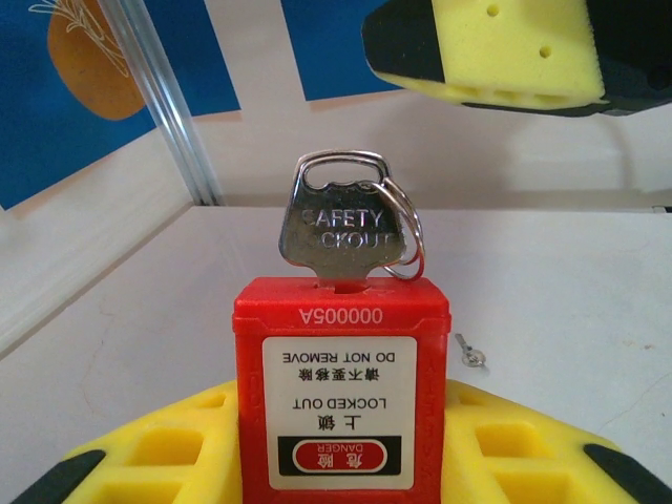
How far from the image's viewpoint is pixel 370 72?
0.510m

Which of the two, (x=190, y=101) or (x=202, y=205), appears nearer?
(x=190, y=101)

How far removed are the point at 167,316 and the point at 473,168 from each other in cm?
40.8

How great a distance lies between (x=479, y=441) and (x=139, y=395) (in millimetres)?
362

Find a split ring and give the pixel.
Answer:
(404, 236)

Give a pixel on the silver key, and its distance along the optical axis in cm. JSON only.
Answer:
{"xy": [341, 226], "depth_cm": 7.9}

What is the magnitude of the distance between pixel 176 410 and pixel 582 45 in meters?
0.130

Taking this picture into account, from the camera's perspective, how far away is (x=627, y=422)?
249 millimetres

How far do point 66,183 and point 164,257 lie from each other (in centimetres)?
15.1

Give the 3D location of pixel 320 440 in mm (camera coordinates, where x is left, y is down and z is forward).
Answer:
(3, 34, 73)

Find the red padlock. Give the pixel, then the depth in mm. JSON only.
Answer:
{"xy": [341, 399], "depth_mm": 72}

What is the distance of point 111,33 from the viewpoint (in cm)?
57.1

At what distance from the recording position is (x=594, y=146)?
0.462m

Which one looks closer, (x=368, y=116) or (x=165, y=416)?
(x=165, y=416)

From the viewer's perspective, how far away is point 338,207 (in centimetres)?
8.0

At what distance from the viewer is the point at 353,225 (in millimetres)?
79

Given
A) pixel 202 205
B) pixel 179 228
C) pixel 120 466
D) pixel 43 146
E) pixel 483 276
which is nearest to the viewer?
pixel 120 466

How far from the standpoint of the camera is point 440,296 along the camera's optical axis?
7.4cm

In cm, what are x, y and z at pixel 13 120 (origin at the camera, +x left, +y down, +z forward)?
(36.9, -15.0, 46.7)

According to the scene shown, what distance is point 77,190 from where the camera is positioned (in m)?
0.533
